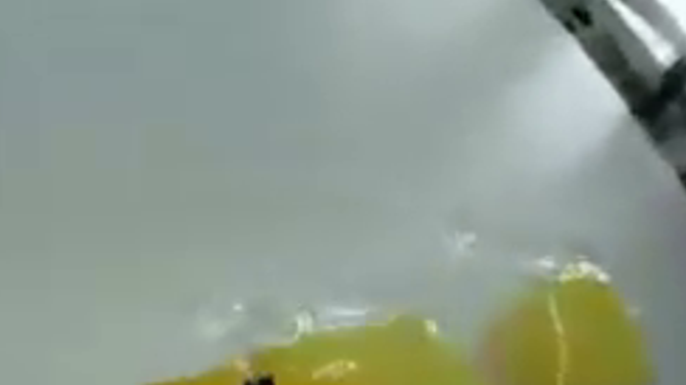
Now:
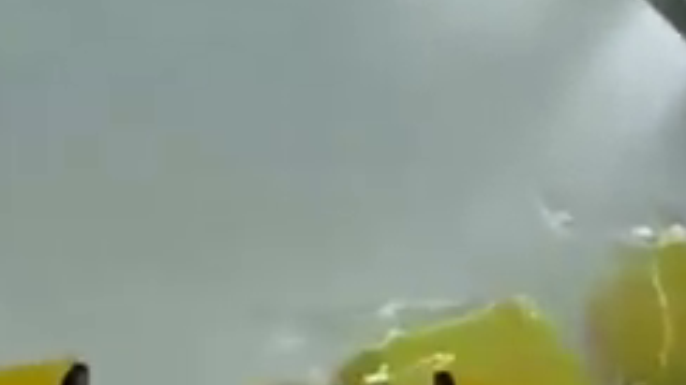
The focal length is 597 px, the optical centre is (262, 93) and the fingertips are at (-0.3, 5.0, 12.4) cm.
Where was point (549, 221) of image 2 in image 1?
[456, 243]
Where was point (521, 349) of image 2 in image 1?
[421, 363]
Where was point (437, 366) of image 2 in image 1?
[336, 372]
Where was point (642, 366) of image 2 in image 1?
out of view
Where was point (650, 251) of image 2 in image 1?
[552, 282]
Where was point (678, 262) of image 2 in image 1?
[581, 296]
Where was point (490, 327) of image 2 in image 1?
[393, 338]
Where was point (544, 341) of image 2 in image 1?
[442, 357]
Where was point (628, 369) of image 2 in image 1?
out of view
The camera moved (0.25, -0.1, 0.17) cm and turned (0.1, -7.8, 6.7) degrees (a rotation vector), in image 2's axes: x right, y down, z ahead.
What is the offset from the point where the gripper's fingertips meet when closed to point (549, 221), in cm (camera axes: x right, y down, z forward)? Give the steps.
In image 1: (456, 243)
Lens distortion: too large to triangulate
Depth ≈ 25.5 cm
Right of the camera ≈ 13.6 cm
Down from the camera ≈ 6.0 cm
From the fingertips = (right, down, depth) - fingertips = (13.6, 6.0, 25.5) - (-0.3, 5.0, 12.4) = (13.9, 1.0, 13.1) cm
Between the fingers? no
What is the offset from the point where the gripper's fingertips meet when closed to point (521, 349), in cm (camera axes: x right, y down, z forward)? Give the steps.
In image 1: (421, 363)
Lens distortion: too large to triangulate
Depth ≈ 13.6 cm
Right of the camera ≈ 6.8 cm
Down from the camera ≈ 6.7 cm
From the fingertips = (right, down, depth) - fingertips = (6.8, 6.7, 13.6) - (-0.3, 5.0, 12.4) = (7.1, 1.7, 1.2) cm
Between the fingers? no
